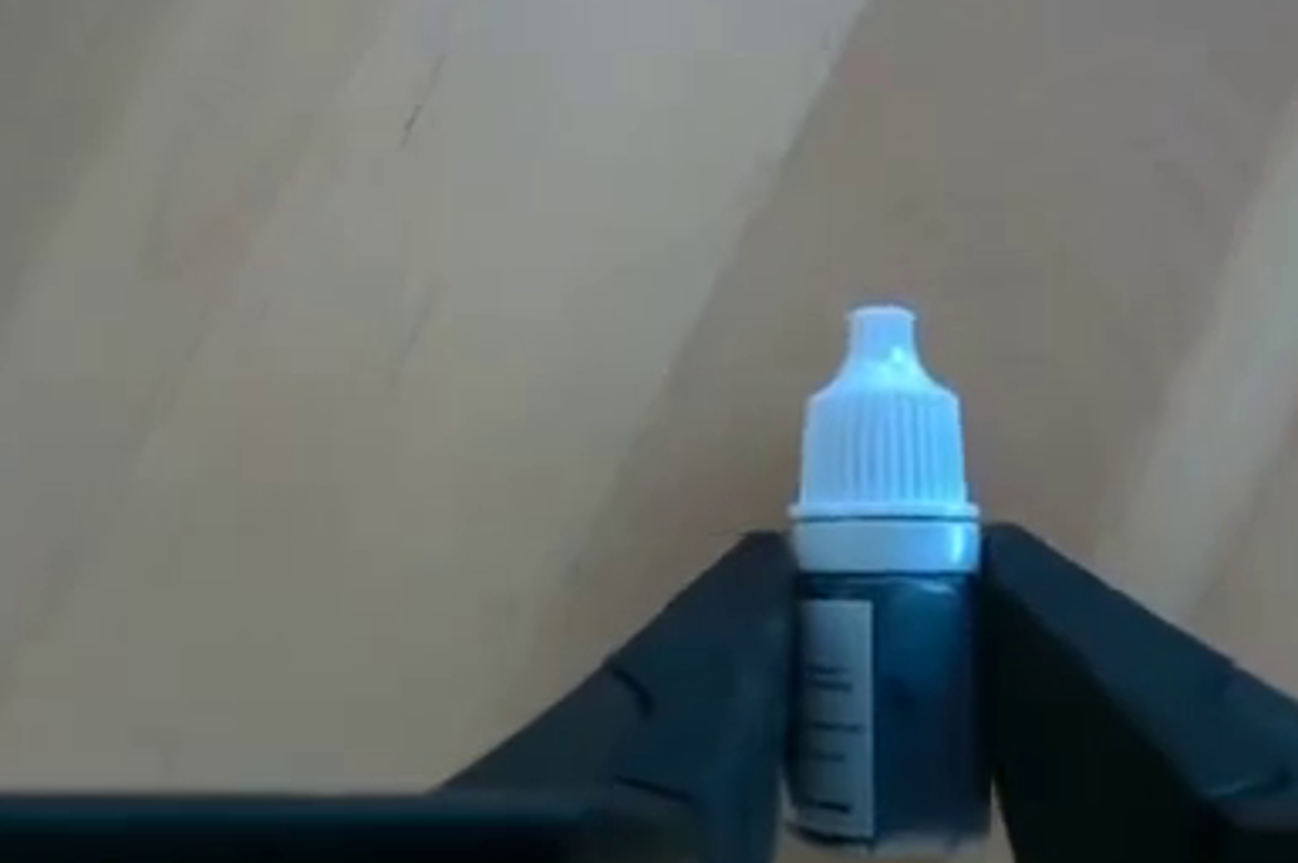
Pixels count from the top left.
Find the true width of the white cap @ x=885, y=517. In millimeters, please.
14 millimeters

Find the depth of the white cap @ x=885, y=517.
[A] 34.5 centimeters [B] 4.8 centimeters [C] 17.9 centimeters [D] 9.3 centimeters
D

